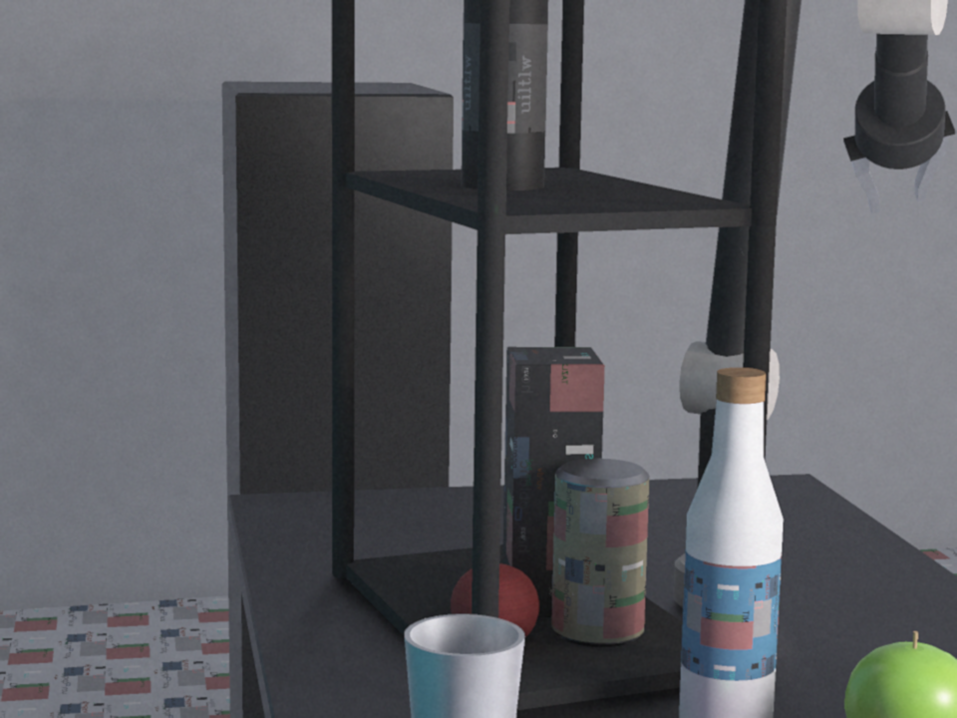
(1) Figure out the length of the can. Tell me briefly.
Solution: About 0.13 m, I think.
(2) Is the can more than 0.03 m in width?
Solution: Yes.
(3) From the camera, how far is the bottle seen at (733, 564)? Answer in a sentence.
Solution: The camera is 1.10 m from the bottle seen at (733, 564).
